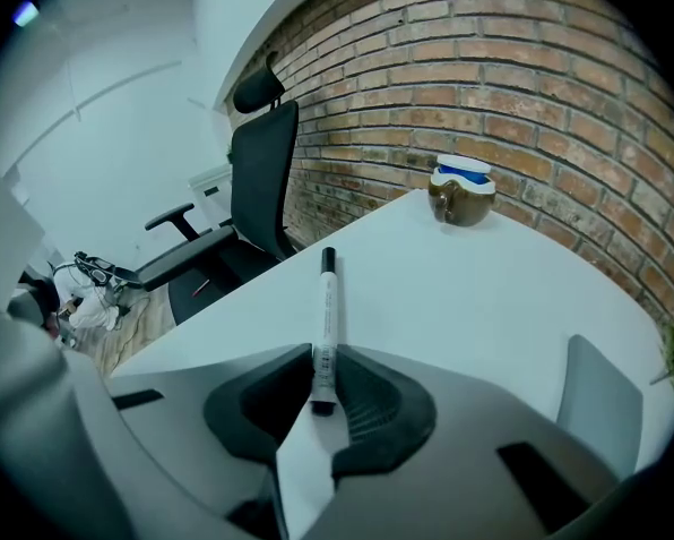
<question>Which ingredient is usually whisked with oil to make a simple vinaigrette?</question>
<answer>Vinegar</answer>
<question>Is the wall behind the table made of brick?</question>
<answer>Yes, the wall behind the table is brick.</answer>
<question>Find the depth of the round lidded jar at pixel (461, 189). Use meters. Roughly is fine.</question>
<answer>0.18</answer>
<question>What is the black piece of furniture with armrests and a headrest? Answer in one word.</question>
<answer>Chair</answer>
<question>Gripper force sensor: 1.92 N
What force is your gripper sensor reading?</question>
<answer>1.92 N</answer>
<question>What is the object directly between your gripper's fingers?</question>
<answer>It is a marker with a white barrel.</answer>
